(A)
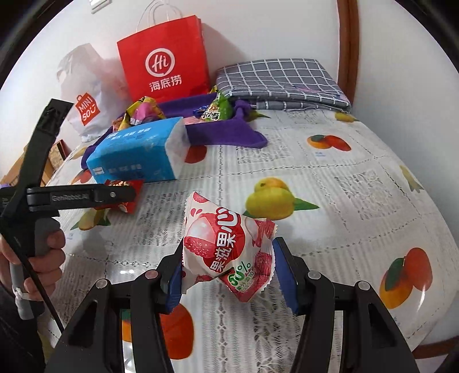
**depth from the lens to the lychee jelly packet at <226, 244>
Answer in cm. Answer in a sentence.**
The lychee jelly packet at <226, 244> sits about 9.2cm away.

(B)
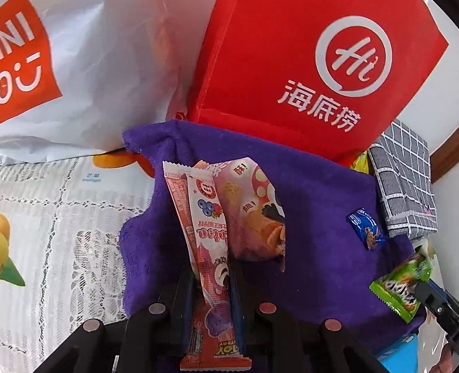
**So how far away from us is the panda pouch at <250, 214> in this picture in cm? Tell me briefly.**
Maybe 12.2cm.

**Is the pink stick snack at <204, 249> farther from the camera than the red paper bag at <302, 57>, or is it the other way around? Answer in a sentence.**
That's the red paper bag.

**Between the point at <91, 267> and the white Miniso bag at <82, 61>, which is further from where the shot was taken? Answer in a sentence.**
The point at <91, 267> is farther.

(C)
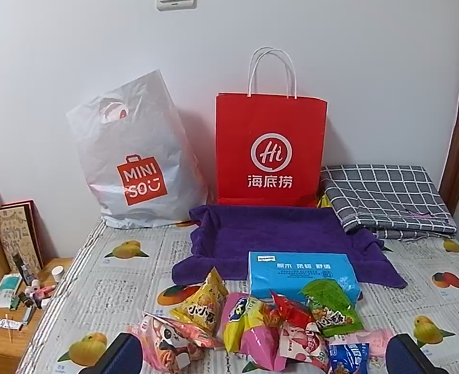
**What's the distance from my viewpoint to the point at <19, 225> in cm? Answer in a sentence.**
I'd say 71.2cm.

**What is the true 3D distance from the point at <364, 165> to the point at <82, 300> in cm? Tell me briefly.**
71.8cm or so.

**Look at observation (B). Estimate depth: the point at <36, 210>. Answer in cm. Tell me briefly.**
12.0cm from the camera.

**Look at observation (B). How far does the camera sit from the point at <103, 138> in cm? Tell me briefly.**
About 15.3cm from the camera.

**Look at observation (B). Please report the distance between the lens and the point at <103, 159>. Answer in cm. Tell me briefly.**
17.1cm from the camera.

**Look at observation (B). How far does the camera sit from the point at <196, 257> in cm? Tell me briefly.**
Estimated at 9.7cm.

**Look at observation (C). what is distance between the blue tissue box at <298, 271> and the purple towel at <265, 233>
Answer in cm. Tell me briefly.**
Around 20.7cm, point to point.

